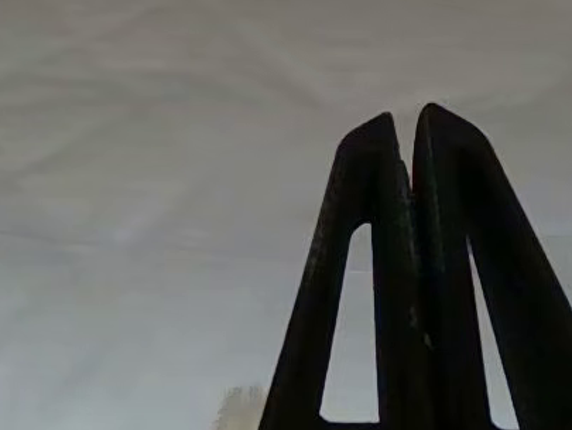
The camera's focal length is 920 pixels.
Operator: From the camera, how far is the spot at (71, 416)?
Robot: 509 millimetres
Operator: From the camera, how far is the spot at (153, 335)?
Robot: 530 millimetres
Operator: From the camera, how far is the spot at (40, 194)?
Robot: 604 millimetres
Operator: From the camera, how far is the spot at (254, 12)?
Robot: 736 millimetres
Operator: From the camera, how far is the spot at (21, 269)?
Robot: 565 millimetres
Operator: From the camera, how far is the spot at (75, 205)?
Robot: 595 millimetres
